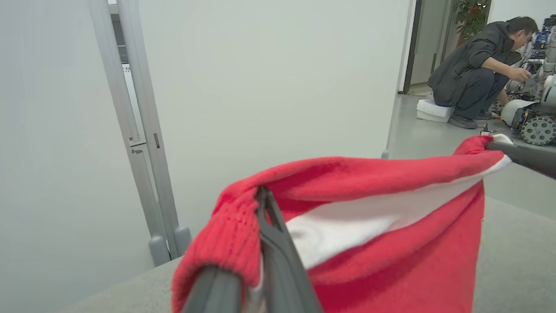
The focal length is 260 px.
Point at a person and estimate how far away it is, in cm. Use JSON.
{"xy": [474, 68], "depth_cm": 225.1}
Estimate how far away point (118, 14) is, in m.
0.478
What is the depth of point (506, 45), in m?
2.103
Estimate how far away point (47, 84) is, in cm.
45.5
